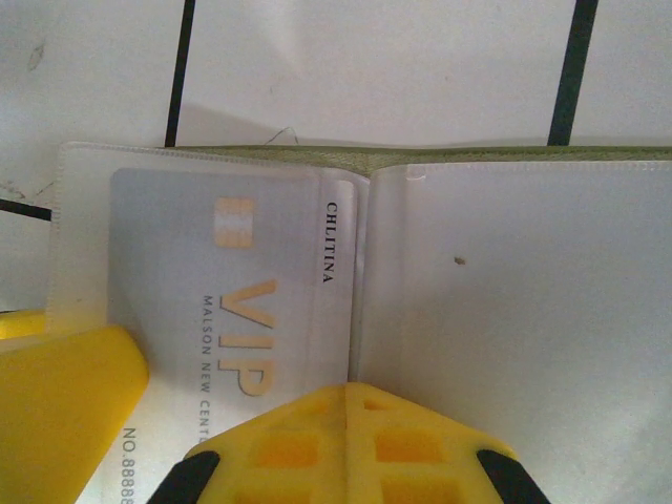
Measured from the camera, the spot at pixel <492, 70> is 3.4 inches away.
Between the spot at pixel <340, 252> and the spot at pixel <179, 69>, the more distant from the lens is the spot at pixel <179, 69>.
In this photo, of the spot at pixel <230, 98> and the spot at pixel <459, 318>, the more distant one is the spot at pixel <230, 98>.
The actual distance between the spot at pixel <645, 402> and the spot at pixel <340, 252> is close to 2.4 inches.
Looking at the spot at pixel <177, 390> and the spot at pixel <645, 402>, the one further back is the spot at pixel <177, 390>.
